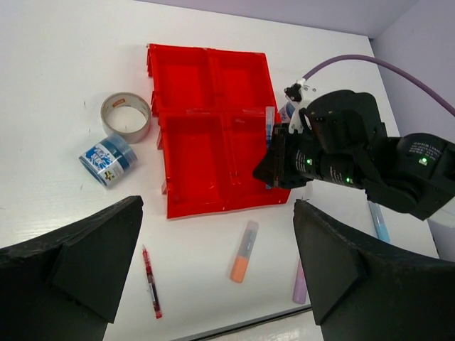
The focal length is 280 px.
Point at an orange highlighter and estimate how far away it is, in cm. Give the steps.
Location: (243, 251)
Endpoints: (235, 282), (253, 221)
Size in the image = √((253 - 235)² + (282 - 221)²) = 64 px
Real size ≈ 11.9 cm
Depth = focal length · real size / size in the image = 280 · 11.9 / 64 = 52.1 cm
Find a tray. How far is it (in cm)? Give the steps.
Location: (193, 152)
Endpoints: (207, 48), (229, 210)
Size in the image = √((229 - 207)² + (210 - 48)²) = 163 px
Real size ≈ 32.3 cm
Depth = focal length · real size / size in the image = 280 · 32.3 / 163 = 55.5 cm
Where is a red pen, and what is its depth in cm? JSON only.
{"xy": [151, 282], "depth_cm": 46.8}
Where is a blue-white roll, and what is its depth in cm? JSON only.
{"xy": [109, 160], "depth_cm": 44.6}
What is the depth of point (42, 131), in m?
0.483
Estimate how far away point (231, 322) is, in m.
0.496
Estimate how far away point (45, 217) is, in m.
0.448
